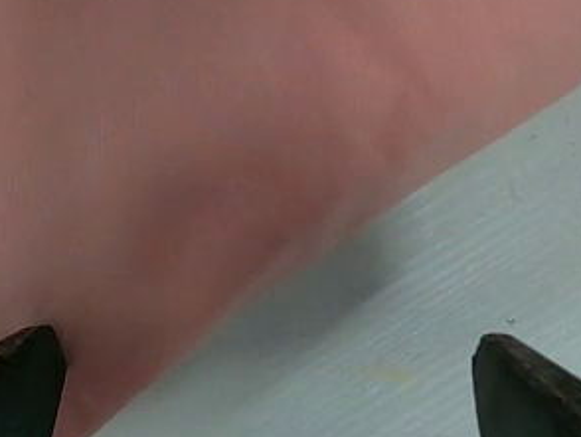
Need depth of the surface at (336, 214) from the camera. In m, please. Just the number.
0.163
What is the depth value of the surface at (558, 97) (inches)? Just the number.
6.6
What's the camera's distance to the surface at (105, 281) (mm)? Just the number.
154
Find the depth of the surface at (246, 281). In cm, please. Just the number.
16.2
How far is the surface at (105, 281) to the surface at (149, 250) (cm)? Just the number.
1.1
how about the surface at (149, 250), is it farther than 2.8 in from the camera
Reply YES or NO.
YES.
